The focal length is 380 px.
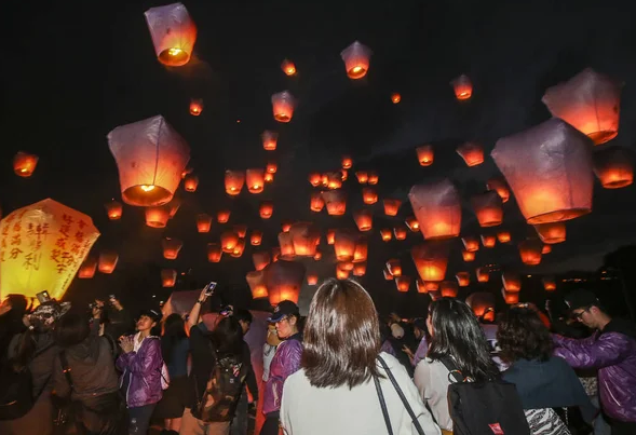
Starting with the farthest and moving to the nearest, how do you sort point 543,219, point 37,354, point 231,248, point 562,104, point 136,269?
1. point 136,269
2. point 231,248
3. point 562,104
4. point 543,219
5. point 37,354

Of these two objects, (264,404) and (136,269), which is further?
(136,269)

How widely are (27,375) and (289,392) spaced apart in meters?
2.85

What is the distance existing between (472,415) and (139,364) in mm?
3550

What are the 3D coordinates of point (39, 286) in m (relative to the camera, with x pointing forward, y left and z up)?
(5.95, 4.35, -1.08)

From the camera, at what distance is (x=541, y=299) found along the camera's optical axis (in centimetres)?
3359

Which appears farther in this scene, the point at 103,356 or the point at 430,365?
the point at 103,356

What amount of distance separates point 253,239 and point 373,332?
19.2m

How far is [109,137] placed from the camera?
18.3 feet

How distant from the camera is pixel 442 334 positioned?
2.40m

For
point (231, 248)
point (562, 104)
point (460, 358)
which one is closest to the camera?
point (460, 358)

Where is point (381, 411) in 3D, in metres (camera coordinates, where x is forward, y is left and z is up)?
(1.57, -0.26, -0.80)

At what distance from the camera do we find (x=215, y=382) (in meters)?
3.72

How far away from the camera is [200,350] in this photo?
14.4ft

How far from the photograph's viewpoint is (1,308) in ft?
11.3

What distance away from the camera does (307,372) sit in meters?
1.72

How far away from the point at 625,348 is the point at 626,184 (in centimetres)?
690

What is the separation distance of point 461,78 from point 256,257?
11.1 metres

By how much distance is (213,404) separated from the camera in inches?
146

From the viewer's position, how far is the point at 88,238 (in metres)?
6.70

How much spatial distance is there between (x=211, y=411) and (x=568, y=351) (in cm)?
321

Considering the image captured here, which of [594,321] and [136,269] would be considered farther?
[136,269]

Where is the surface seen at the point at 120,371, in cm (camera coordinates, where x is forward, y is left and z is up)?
(383, 199, -155)
